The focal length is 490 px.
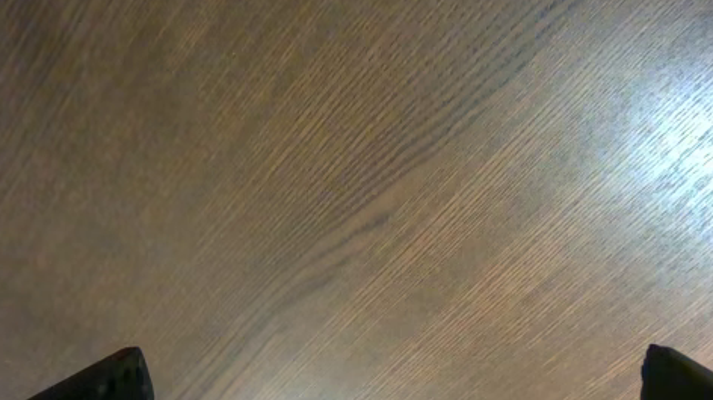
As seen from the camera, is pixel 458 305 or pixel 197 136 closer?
pixel 197 136

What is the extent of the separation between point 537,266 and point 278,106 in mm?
173

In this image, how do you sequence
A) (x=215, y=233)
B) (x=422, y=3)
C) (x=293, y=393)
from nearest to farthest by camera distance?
1. (x=422, y=3)
2. (x=215, y=233)
3. (x=293, y=393)

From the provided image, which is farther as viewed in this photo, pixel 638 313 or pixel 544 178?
pixel 638 313

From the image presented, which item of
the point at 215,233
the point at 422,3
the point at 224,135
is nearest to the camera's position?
the point at 422,3

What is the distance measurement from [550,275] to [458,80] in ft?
0.423

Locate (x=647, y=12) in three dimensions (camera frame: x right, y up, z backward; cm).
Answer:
(14.4, 9.2, -23.1)

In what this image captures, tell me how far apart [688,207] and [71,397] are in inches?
11.81

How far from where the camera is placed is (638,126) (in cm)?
25.1

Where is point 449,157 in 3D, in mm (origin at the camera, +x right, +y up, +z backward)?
(50, 23, -261)

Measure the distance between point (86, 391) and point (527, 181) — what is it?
0.763 feet

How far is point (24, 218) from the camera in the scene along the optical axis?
0.284 metres

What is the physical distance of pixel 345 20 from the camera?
0.239m

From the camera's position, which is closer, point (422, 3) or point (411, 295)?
point (422, 3)

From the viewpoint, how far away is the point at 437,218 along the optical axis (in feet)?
0.899

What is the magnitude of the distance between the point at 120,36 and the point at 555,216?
24.7 centimetres

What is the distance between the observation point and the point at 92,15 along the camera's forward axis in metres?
0.243

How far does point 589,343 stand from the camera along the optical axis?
0.301 meters

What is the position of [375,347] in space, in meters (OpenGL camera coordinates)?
(0.012, -0.092, -0.307)

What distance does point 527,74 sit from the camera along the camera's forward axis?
24.4 cm

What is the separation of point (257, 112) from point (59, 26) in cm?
10.3

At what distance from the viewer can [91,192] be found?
277 millimetres

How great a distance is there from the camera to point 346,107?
0.254 metres
